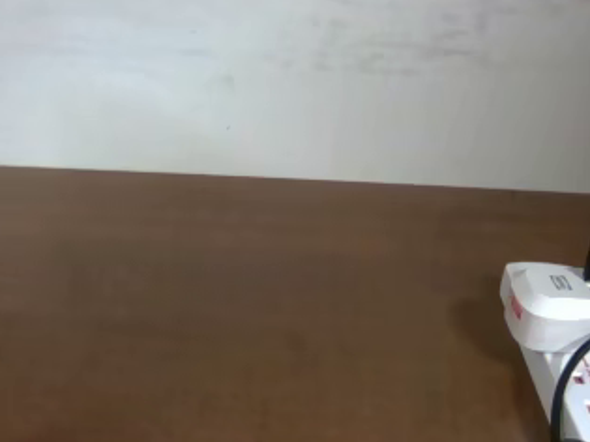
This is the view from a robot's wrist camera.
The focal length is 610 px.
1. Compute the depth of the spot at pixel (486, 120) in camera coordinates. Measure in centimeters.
60.5 centimeters
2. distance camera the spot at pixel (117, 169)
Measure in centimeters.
64.1 centimeters
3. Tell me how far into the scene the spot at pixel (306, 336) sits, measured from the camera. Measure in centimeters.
40.0 centimeters
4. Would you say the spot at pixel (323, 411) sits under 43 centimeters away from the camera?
yes
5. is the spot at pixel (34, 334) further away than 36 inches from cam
no
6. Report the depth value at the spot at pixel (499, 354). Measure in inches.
15.4 inches
